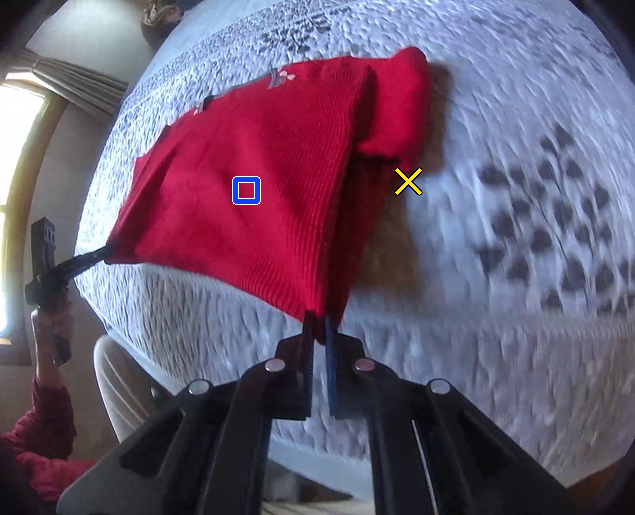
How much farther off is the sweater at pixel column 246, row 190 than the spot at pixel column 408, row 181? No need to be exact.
35 millimeters
